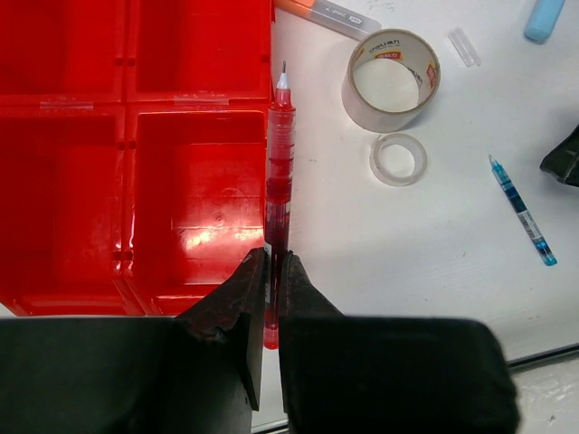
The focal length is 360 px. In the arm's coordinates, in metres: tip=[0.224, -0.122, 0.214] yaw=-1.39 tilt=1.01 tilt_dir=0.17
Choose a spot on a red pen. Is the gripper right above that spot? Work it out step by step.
Red pen: at (282, 112)
Going straight down, the gripper lands at: (281, 262)
Error right in the image ≈ 0.003 m
Error up in the image ≈ 0.046 m
Image right, in the arm's axes = (cos(yaw), sin(yaw)) = (cos(-1.39), sin(-1.39)) = (0.180, -0.984)
Image up, in the arm's axes = (-sin(yaw), cos(yaw)) = (0.984, 0.180)
Move = error right * image right + error up * image up = 0.003 * (0.180, -0.984) + 0.046 * (0.984, 0.180) = (0.046, 0.005) m
Target = tip + move = (0.224, -0.122) + (0.046, 0.005) = (0.270, -0.117) m
Length of the move = sqrt(0.046^2 + 0.005^2) = 0.046 m
Lined up (within 0.02 m)? 0.046 >= 0.02, so no
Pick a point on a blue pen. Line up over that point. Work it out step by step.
Blue pen: at (527, 221)
Going straight down, the gripper lands at: (281, 262)
Error right in the image ≈ 0.244 m
Error up in the image ≈ 0.040 m
Image right, in the arm's axes = (cos(yaw), sin(yaw)) = (cos(-1.39), sin(-1.39)) = (0.180, -0.984)
Image up, in the arm's axes = (-sin(yaw), cos(yaw)) = (0.984, 0.180)
Move = error right * image right + error up * image up = 0.244 * (0.180, -0.984) + 0.040 * (0.984, 0.180) = (0.083, -0.233) m
Target = tip + move = (0.224, -0.122) + (0.083, -0.233) = (0.307, -0.355) m
Length of the move = sqrt(0.083^2 + (-0.233)^2) = 0.247 m
Lined up before the move (within 0.02 m)? 0.247 >= 0.02, so no
